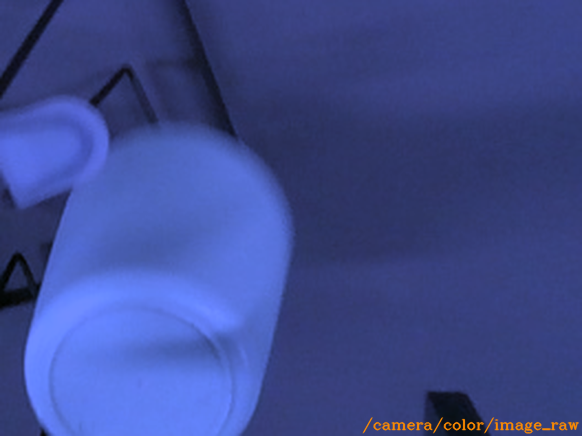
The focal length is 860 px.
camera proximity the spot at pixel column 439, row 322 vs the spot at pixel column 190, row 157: the spot at pixel column 190, row 157
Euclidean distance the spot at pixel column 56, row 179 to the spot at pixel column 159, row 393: 7.4 cm
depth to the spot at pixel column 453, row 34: 32.6 cm
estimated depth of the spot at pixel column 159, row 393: 23.1 cm
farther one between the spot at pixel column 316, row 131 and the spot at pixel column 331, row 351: the spot at pixel column 331, row 351
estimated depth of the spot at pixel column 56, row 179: 18.4 cm
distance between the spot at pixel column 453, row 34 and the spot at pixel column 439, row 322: 13.4 cm
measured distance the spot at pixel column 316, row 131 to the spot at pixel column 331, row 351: 11.0 cm
